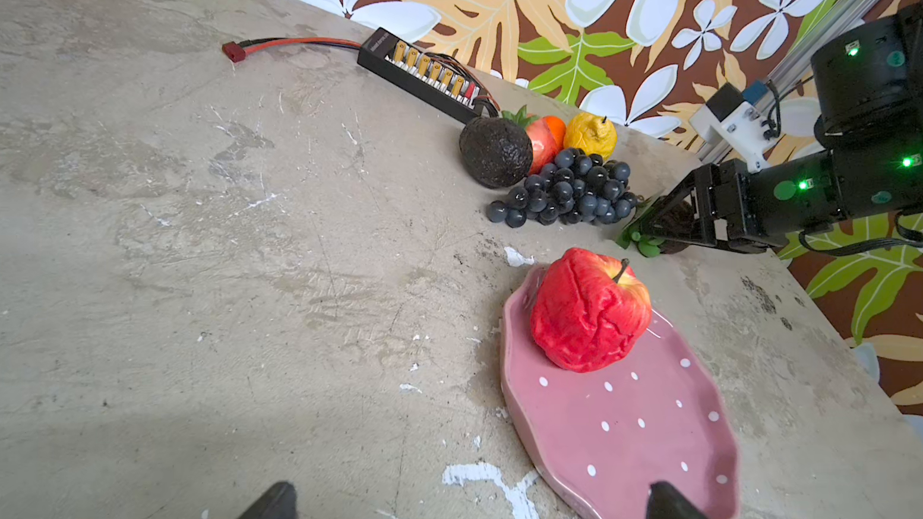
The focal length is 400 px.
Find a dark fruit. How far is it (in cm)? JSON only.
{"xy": [496, 147], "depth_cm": 34.7}
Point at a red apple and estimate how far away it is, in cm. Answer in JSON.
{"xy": [591, 316], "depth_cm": 23.7}
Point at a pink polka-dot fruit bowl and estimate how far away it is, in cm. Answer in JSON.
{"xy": [623, 427], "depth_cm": 27.2}
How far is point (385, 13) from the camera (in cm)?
50.9
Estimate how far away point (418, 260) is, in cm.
29.1
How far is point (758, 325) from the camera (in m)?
0.47
